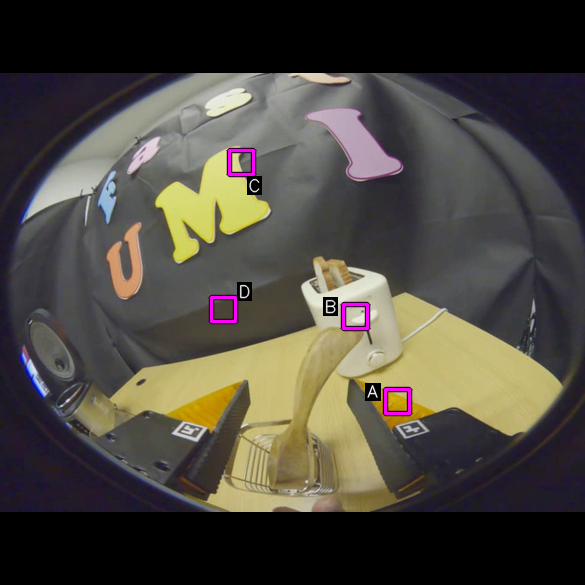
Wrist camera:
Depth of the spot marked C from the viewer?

Around 43.0 centimeters

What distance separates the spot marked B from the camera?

Around 26.8 centimeters

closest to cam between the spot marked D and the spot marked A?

The spot marked A

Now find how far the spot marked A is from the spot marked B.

Around 18.3 centimeters

